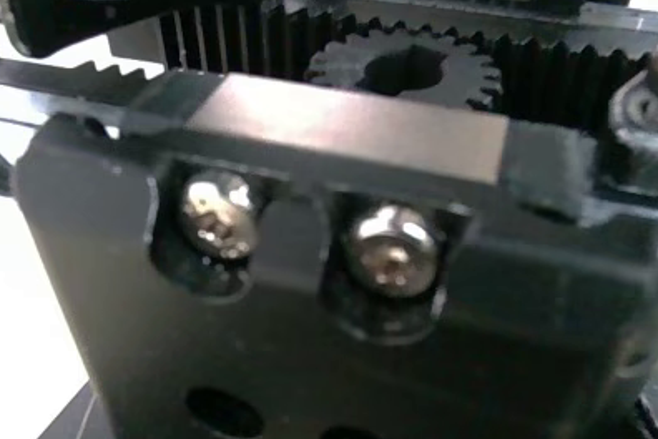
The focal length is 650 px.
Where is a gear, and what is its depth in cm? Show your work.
Position in the image: (427, 67)
Edge pixels: (325, 49), (499, 78)
Size in the image = sqrt((499 - 325)^2 + (78 - 49)^2) = 176 px
Physical size ≈ 1.5 cm
Distance from the camera = focal length * physical size / size in the image = 650 * 1.5 / 176 = 5.5 cm
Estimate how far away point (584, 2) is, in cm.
6.3
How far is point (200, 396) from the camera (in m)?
0.05
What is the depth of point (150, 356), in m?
0.05
